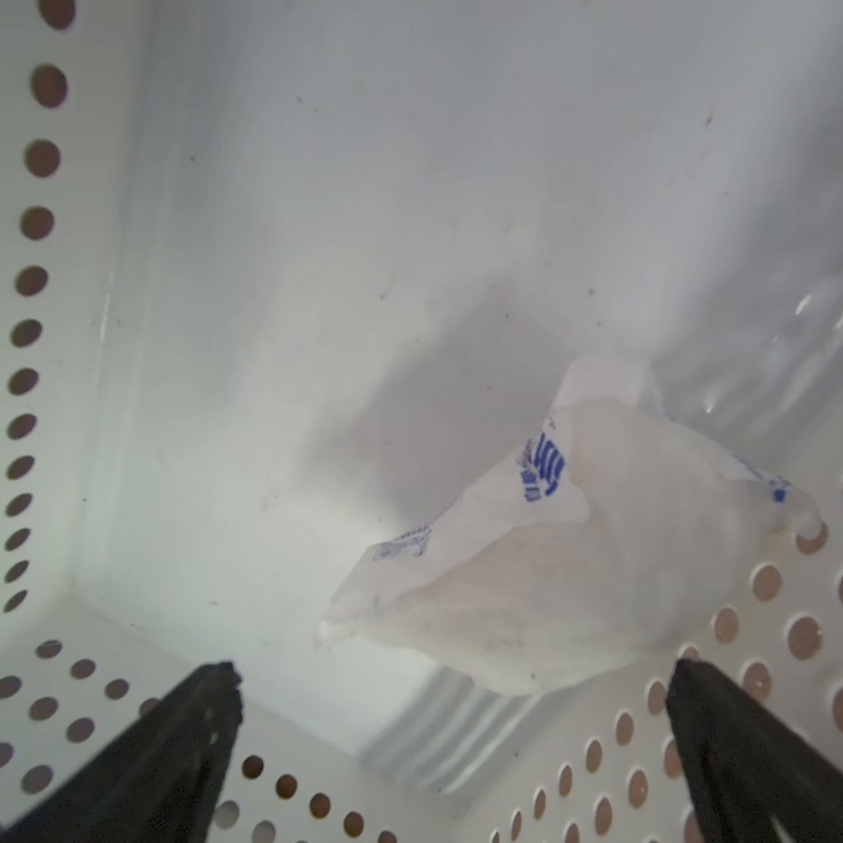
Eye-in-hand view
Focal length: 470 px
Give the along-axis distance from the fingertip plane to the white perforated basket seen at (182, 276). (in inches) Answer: Along the gripper's pointing direction, the white perforated basket seen at (182, 276) lies ahead of the fingertips by 3.2 inches.
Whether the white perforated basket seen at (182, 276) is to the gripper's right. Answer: nope
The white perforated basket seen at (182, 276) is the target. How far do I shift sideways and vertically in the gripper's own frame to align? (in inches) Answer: In gripper coordinates, pointing the fingers straight at the white perforated basket seen at (182, 276) calls for a shift of 3.1 inches to the left and 2.4 inches up.
